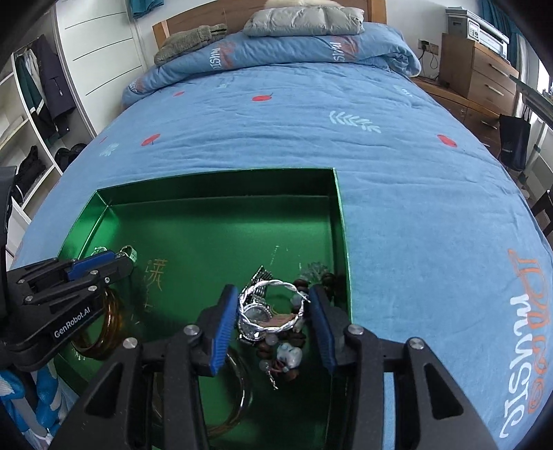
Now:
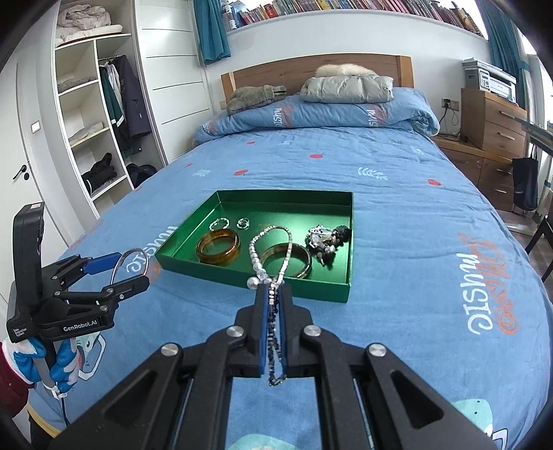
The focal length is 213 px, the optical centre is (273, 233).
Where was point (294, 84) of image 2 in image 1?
[239, 22]
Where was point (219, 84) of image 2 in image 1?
[151, 36]
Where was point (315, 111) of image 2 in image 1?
[262, 47]
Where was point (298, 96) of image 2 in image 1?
[241, 32]
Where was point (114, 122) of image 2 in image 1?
[33, 110]
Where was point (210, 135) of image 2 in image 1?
[138, 95]
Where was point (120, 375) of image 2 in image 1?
out of view
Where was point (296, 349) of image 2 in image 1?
on the gripper
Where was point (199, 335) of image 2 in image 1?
out of view
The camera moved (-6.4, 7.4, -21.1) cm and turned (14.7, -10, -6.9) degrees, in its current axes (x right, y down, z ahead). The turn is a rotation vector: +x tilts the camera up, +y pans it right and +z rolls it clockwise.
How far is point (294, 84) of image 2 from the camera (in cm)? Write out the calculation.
Match in image 1: (239, 22)
Lens distortion: too large to triangulate
Estimated depth ≈ 135.5 cm
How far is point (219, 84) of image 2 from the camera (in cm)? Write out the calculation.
Match in image 1: (151, 36)
Lens distortion: too large to triangulate
Estimated depth ≈ 158.0 cm
